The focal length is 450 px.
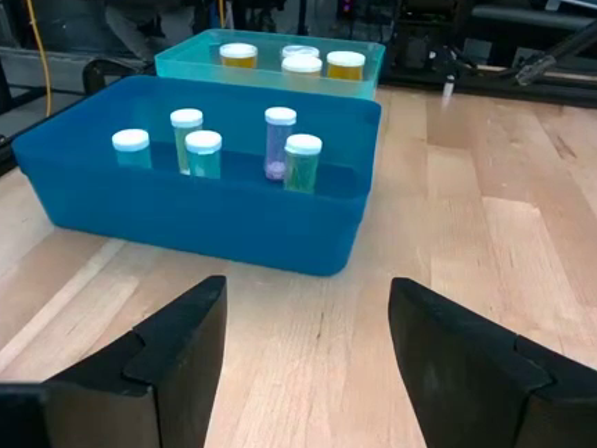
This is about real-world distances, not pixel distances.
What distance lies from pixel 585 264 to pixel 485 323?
1.073 ft

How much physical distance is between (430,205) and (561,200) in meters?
0.128

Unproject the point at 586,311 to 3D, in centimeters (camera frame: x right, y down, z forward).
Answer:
(19.1, 5.8, 31.0)

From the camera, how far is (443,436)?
0.081m

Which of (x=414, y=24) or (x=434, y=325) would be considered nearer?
(x=434, y=325)

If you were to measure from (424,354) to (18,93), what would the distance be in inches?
119.95

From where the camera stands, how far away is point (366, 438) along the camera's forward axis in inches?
8.72

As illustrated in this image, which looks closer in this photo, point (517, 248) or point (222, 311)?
point (222, 311)

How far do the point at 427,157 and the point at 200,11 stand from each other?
5.203 ft

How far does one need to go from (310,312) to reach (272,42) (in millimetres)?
434

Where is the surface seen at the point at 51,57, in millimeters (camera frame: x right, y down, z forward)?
(-1761, -1188, 3064)

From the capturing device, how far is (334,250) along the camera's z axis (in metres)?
0.300

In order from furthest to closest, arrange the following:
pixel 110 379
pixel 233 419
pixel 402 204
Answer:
pixel 402 204, pixel 233 419, pixel 110 379

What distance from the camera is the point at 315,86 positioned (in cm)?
45.4

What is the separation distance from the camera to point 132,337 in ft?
0.237

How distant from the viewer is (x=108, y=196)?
30.7 centimetres

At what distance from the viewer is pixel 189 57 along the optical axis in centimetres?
54.1

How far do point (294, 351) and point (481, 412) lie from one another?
0.201 m

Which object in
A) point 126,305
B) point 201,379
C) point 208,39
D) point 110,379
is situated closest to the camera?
point 110,379

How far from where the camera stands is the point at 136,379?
5.9 centimetres

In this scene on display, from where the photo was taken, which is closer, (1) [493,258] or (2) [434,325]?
(2) [434,325]

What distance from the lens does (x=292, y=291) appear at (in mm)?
304

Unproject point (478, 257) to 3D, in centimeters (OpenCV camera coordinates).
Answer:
(13.7, 2.5, 35.1)
